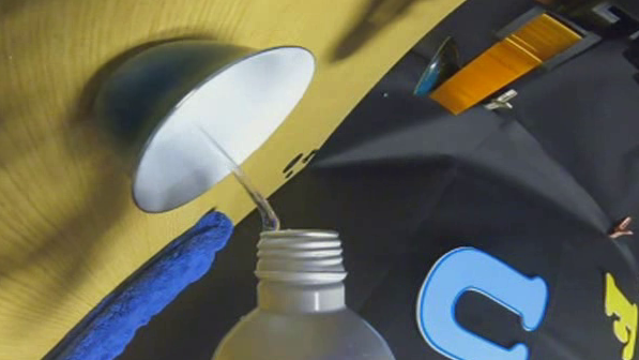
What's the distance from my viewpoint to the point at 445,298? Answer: It's about 527 mm away.
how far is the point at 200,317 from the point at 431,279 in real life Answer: About 392 mm.
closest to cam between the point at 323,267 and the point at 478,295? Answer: That's the point at 323,267.
